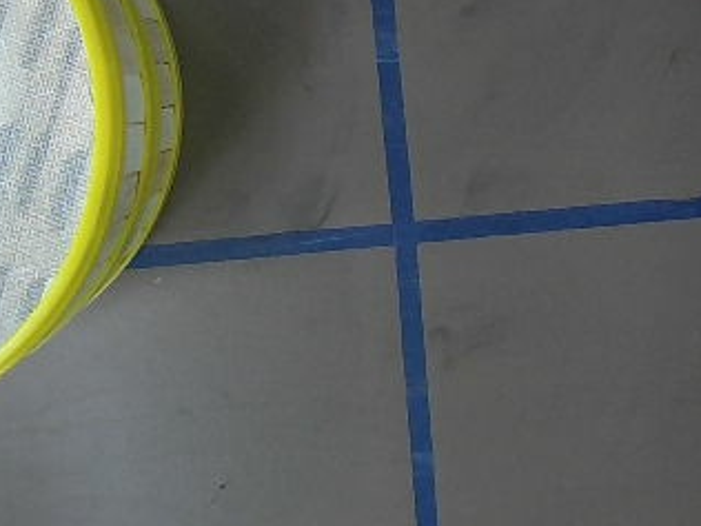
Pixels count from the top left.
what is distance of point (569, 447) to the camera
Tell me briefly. Measured from the camera, point (569, 447) is 18.6 inches away.
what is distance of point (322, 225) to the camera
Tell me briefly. Measured from the camera, point (322, 225) is 18.0 inches away.
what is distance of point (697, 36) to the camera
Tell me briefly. Measured from the camera, point (697, 36) is 17.3 inches away.
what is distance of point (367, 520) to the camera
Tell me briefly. Measured from the camera, point (367, 520) is 18.9 inches away.
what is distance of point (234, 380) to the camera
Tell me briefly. Measured from the camera, point (234, 380) is 18.5 inches away.
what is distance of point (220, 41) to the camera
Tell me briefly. Measured from the camera, point (220, 41) is 17.5 inches away.
